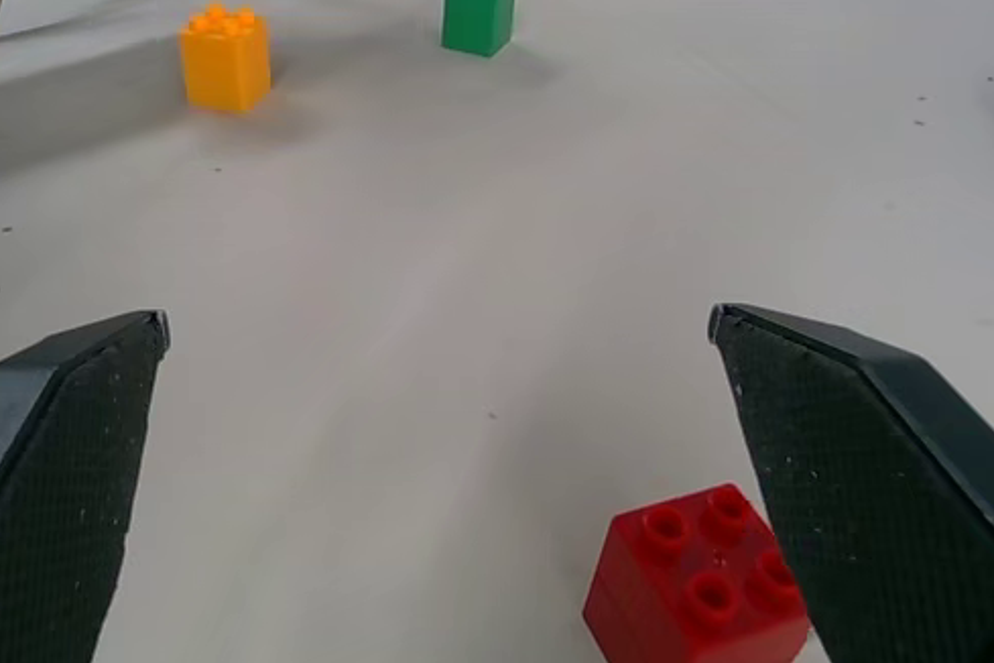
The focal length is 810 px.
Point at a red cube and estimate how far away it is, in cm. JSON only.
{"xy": [694, 609], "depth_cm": 14.8}
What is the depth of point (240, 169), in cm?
34.1
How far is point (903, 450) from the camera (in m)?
0.067
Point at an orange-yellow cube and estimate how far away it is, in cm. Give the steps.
Position in the image: (224, 43)
Opposite edges: (224, 9), (224, 110)
Apparent size = 110 - 9 = 101 px
Real size: about 4.6 cm
Depth = focal length * real size / apparent size = 810 * 4.6 / 101 = 36.9 cm
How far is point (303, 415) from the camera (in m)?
0.233
